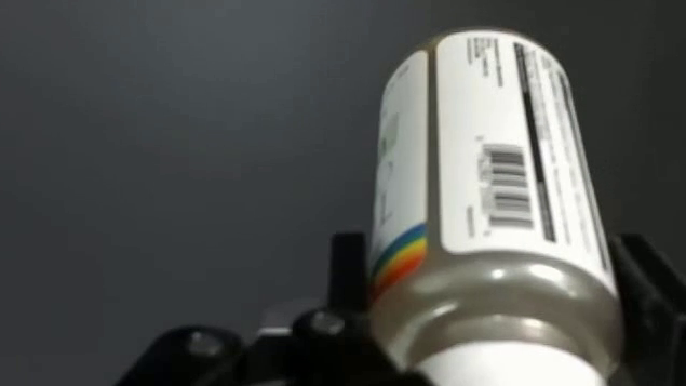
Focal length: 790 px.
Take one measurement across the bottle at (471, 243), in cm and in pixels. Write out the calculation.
Physical size ≈ 4.3 cm
Edge pixels: (371, 243), (605, 243)
Size in the image = 605 - 371 = 234 px
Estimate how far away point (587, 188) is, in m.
0.16
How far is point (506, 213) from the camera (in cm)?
13.8
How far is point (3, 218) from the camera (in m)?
0.40
